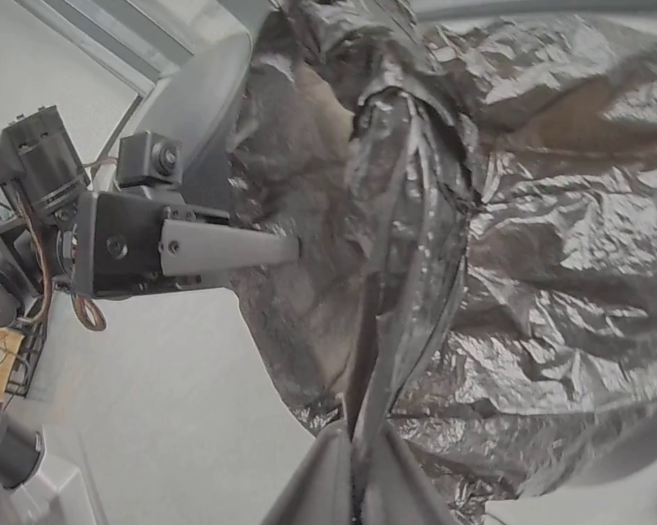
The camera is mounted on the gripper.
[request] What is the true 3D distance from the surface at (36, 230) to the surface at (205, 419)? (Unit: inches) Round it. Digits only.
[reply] 31
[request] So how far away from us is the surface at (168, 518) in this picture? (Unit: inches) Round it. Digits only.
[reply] 32
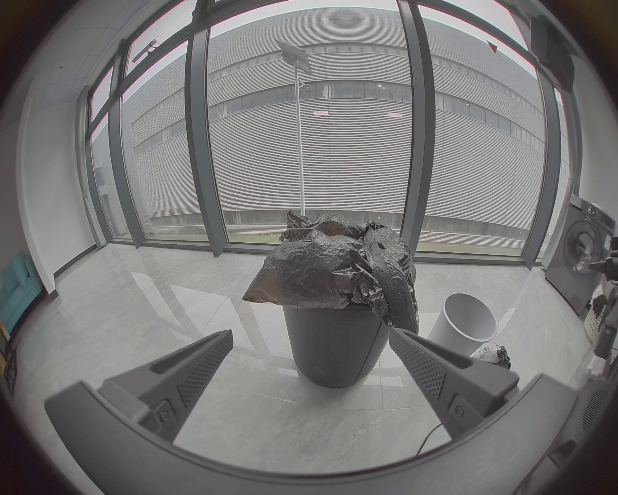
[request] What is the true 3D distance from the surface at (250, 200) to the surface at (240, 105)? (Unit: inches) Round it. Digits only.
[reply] 27
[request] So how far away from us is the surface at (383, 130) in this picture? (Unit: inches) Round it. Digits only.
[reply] 32
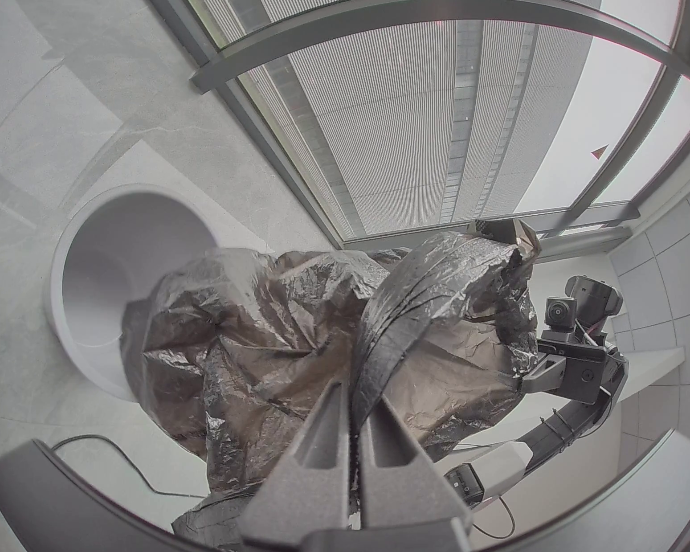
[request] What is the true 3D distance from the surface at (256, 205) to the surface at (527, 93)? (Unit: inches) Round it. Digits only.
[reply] 45
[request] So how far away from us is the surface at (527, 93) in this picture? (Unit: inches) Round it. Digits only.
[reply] 22
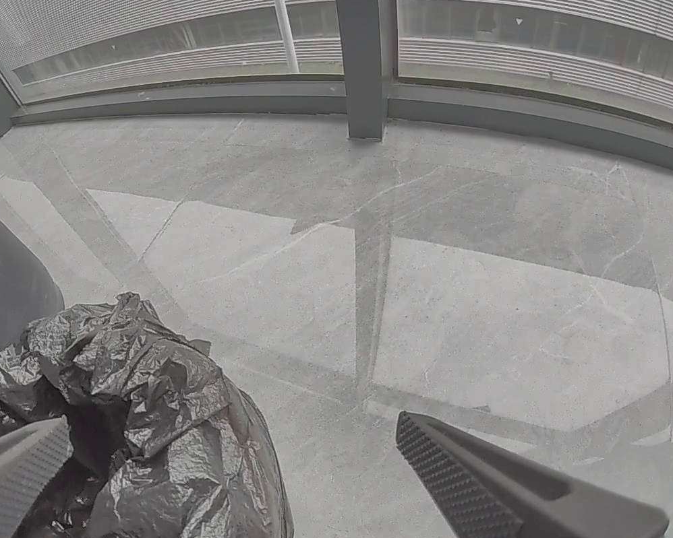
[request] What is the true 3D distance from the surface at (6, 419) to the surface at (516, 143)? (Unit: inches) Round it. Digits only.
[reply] 31
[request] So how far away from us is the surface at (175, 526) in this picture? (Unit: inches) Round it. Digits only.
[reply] 4
